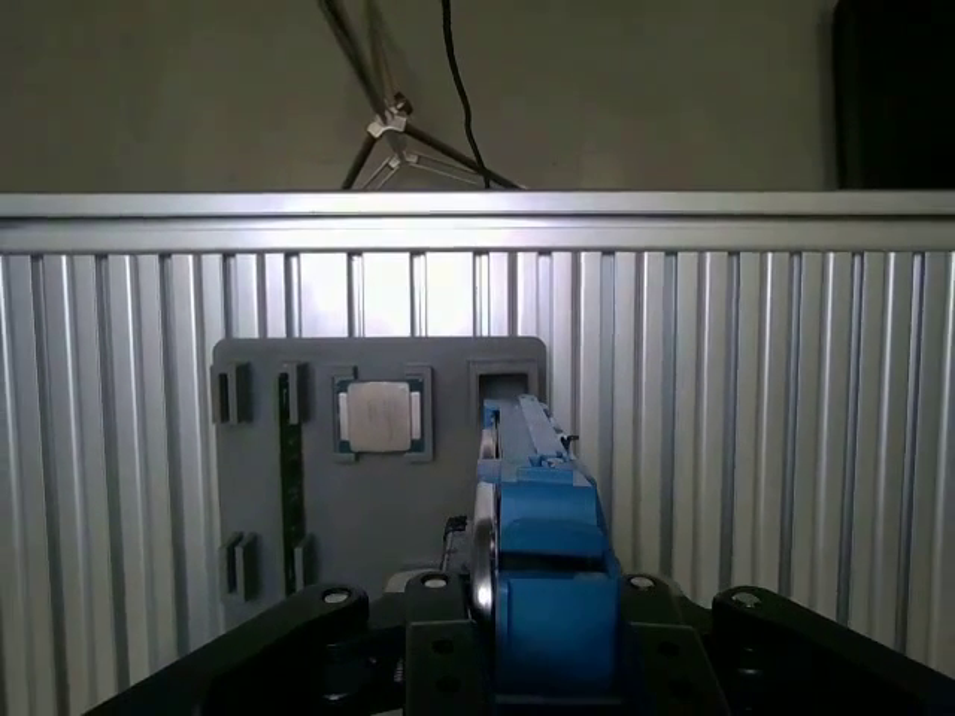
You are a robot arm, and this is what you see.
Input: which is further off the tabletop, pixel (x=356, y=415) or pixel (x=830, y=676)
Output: pixel (x=830, y=676)
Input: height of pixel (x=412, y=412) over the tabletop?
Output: 0.7 inches
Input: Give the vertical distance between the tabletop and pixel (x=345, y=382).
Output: 0.6 inches
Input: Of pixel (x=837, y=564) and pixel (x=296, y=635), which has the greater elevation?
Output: pixel (x=296, y=635)
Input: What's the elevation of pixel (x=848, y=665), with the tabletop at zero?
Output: 11.1 inches
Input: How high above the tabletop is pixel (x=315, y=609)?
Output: 10.6 inches
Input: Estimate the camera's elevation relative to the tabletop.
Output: 14.7 inches
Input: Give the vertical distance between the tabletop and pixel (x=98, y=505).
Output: 0.0 inches
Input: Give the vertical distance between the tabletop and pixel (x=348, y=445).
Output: 0.7 inches
